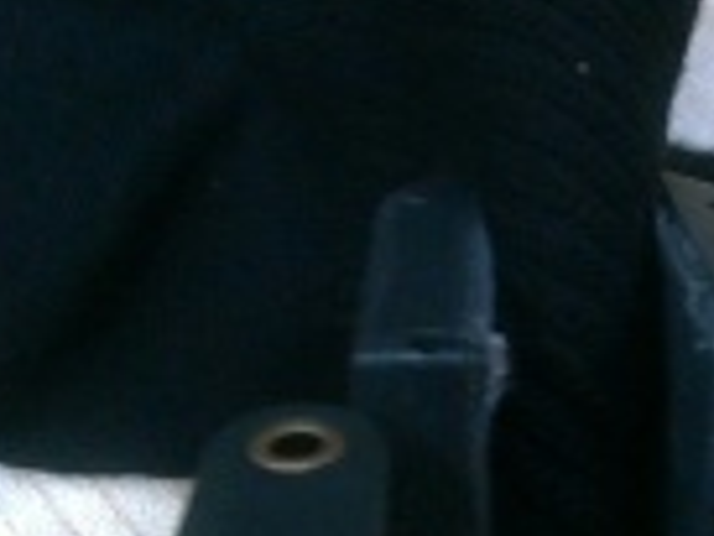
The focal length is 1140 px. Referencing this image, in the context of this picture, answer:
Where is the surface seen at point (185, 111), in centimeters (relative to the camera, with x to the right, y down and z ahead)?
(-1.6, -1.5, 10.7)

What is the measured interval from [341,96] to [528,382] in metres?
0.035

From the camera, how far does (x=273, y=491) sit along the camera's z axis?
6.8 centimetres

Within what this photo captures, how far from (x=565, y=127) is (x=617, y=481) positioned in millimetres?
29

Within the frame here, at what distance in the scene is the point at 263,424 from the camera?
0.074 metres

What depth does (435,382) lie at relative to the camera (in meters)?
0.074

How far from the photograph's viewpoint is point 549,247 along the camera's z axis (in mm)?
89

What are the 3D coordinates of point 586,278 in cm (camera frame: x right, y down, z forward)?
(1.8, 0.1, 8.8)

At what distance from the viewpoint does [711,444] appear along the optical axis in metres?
0.075

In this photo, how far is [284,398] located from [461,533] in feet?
0.080

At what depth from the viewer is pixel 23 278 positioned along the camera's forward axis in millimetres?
101

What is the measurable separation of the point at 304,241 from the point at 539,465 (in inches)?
1.16

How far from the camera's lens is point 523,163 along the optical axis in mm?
92

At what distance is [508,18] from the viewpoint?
0.096 metres

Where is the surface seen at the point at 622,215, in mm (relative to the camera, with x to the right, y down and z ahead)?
(22, -4, 90)

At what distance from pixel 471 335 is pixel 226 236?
3.4cm

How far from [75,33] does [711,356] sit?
0.072 meters

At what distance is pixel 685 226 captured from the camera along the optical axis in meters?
0.089
